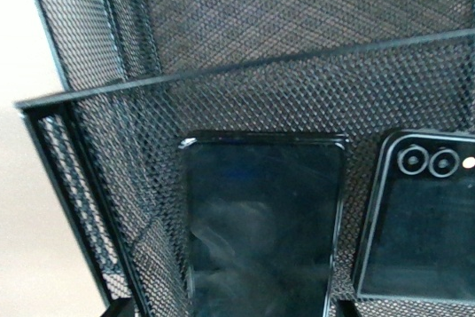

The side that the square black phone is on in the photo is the right.
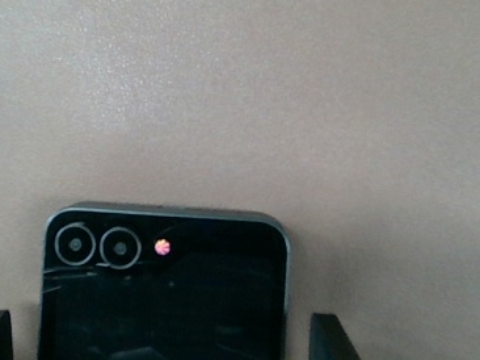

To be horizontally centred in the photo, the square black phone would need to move right.
